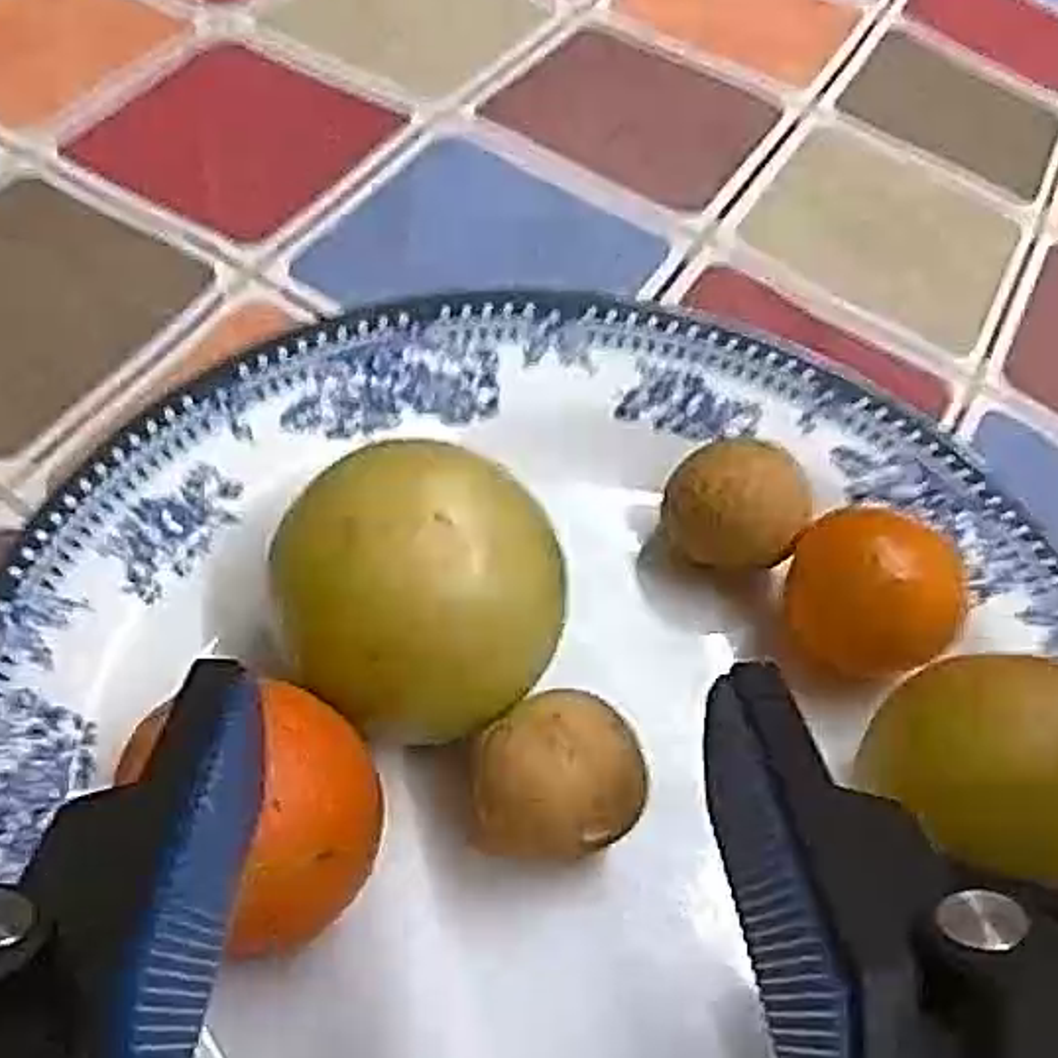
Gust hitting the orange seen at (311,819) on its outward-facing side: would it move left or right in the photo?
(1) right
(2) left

(1)

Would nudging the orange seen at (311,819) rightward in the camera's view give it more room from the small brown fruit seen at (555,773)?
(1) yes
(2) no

(2)

